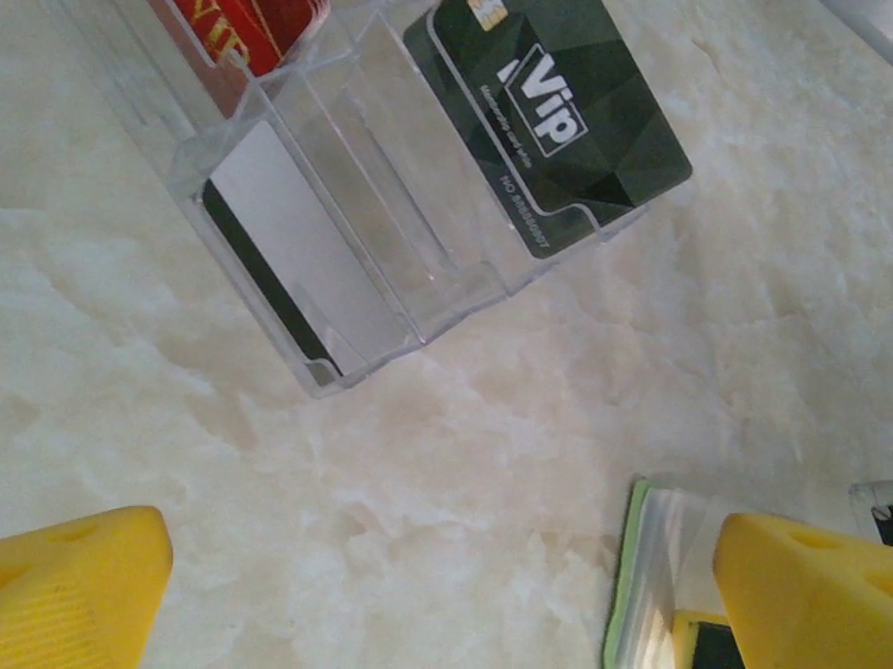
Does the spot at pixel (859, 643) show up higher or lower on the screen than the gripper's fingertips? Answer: The spot at pixel (859, 643) is lower in the 2D image.
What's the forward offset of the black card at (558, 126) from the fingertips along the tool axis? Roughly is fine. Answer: Around 11 centimetres to go.
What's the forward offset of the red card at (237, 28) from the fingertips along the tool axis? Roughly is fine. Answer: Around 13 centimetres to go.
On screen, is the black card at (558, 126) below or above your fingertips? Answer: In the frame, the black card at (558, 126) is above the fingertips.
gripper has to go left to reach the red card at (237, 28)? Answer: Yes.
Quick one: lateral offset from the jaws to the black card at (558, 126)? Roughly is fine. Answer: Should be 4 centimetres right.
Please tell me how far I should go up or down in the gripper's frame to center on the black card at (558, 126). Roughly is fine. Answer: You'd move 6 centimetres up.
